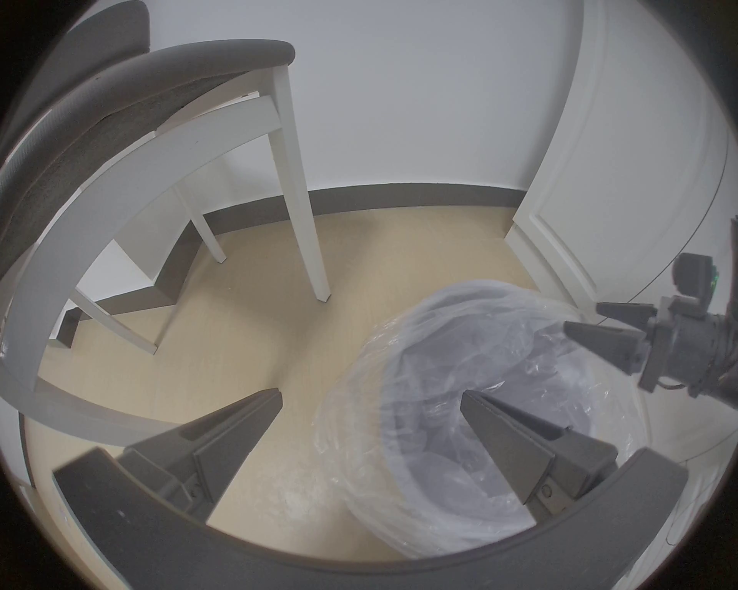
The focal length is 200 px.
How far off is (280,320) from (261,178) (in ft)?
1.402

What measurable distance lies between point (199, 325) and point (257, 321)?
0.173 meters

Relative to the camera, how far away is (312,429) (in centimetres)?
30.1

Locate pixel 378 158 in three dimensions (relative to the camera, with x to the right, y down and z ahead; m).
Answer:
(0.027, -0.410, 0.522)

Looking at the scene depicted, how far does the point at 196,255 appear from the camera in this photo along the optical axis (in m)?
0.540

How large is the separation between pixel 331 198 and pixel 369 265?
0.280 m

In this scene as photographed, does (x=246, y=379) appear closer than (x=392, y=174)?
Yes

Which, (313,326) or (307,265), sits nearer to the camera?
(307,265)

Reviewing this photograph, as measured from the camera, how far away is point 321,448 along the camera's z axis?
0.932 feet

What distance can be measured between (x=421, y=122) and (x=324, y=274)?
0.506 meters

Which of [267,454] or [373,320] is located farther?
[373,320]

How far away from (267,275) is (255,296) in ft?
0.228

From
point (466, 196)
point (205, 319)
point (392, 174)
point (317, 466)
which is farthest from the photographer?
point (466, 196)

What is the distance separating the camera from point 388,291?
47.5cm

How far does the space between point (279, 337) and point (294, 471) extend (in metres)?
0.263

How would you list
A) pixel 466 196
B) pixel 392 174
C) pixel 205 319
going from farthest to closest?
pixel 466 196, pixel 392 174, pixel 205 319

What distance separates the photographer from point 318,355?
0.385 meters

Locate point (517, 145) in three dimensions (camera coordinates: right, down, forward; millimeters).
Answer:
(527, -537, 495)

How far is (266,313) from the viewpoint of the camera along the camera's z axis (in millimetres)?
433

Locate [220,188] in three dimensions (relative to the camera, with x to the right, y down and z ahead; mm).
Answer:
(-459, -330, 475)

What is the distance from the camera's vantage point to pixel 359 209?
0.653m

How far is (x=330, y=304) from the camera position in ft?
1.484

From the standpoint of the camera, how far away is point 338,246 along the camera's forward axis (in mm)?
557
